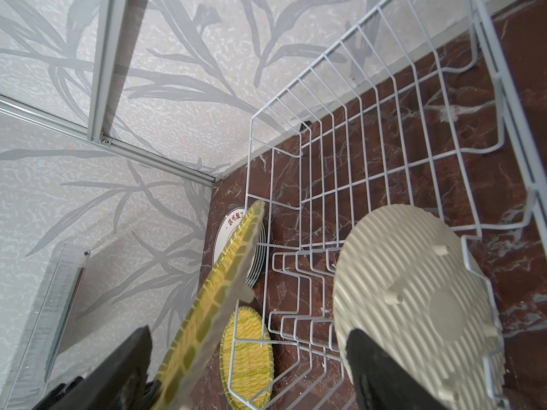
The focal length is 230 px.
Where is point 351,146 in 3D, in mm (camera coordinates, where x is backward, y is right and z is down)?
(-417, 132, -95)

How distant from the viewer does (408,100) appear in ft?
1.195

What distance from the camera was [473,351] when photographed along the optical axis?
0.199m

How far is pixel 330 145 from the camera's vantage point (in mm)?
454

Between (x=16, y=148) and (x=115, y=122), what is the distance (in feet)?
0.834

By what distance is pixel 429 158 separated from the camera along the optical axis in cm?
31.9

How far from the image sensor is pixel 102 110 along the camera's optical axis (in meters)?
0.492

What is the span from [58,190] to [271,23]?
667 millimetres

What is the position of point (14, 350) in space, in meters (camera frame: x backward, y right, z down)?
(-0.471, -0.614, 0.323)

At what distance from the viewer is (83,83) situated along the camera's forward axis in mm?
472

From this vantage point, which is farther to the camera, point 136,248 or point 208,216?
point 208,216

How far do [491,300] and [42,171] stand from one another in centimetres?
89.5

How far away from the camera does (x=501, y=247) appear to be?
0.256 metres

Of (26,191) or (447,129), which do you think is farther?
(26,191)

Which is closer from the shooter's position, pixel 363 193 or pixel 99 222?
pixel 363 193

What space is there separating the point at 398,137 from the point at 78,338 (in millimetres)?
842

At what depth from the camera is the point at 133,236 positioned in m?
0.680

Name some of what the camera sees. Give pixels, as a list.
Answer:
- round green-rimmed yellow woven plate (209, 309)
